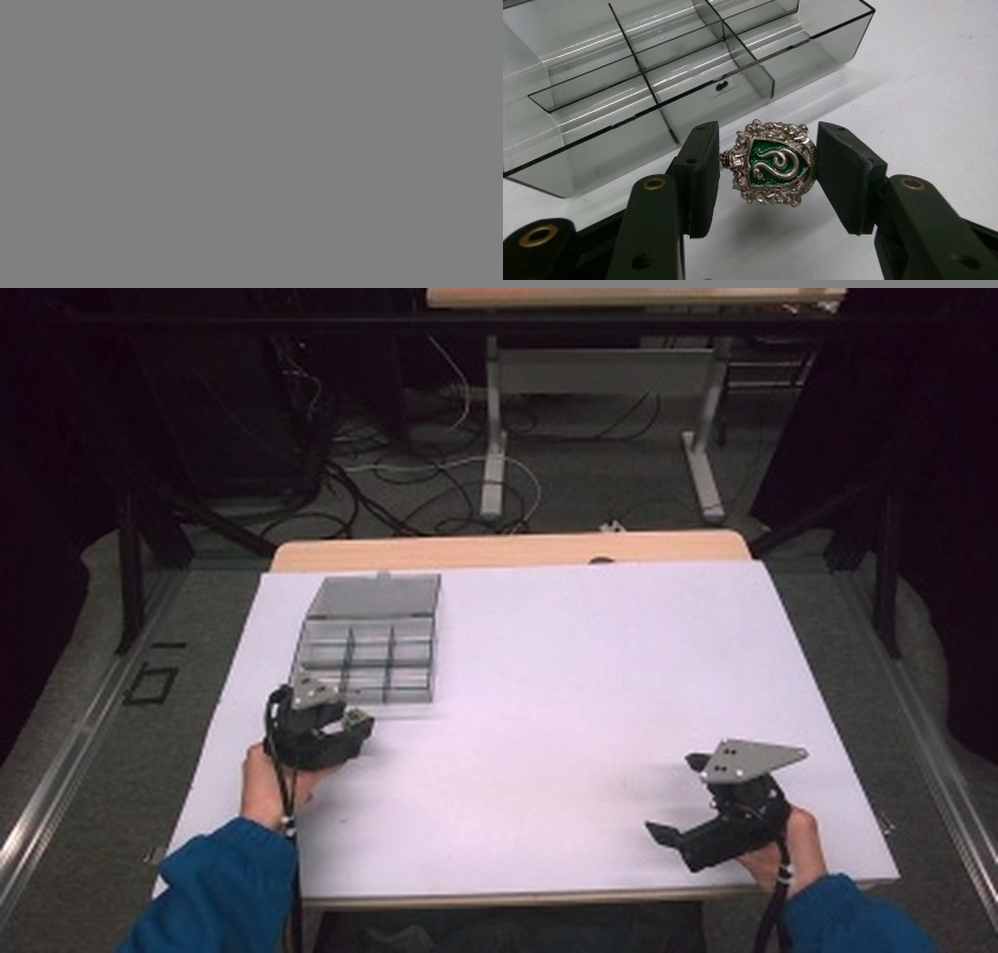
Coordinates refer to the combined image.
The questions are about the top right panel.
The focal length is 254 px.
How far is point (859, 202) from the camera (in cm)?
7.5
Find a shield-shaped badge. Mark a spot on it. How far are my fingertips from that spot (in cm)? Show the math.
Where the fingertips would meet: pixel (772, 157), depth ≈ 11.4 cm
Shield-shaped badge: pixel (773, 165), depth ≈ 9.0 cm
Forward = object depth - fingertip depth = 9.0 - 11.4 = -2.4 cm
Right of the fingertips ≈ -0.2 cm
Down from the fingertips ≈ 0.1 cm
Distance = sqrt(forward^2 + right^2 + down^2) = sqrt((-2.4)^2 + (-0.2)^2 + 0.1^2) = 2.4 cm
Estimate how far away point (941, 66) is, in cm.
16.9
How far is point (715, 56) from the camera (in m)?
0.17
